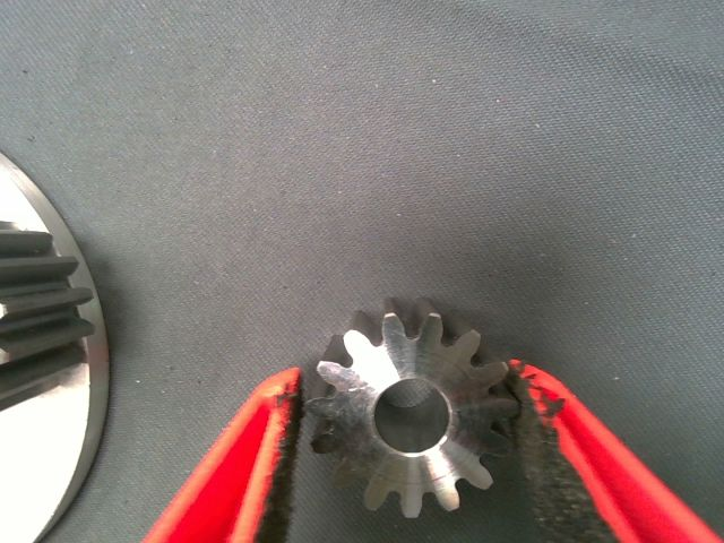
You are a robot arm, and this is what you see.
Depth to the smaller gear at pixel (x=413, y=421), please. Answer in a sentence. It's roughly 98 mm from the lens.
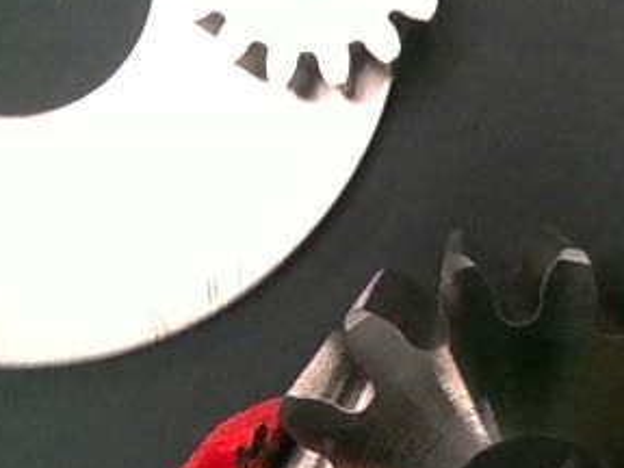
Depth to the surface at (x=332, y=126), please. Answer in a sentence. It's roughly 146 mm from the lens.
